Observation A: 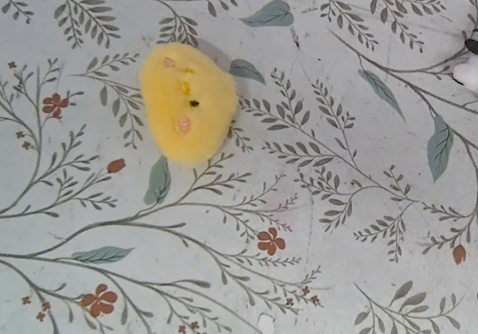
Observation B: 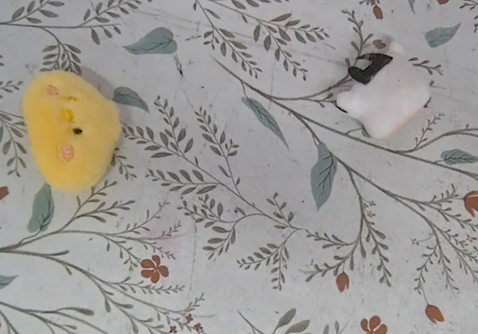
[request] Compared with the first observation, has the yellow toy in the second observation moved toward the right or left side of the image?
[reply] left
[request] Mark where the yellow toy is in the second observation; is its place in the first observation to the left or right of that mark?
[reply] right
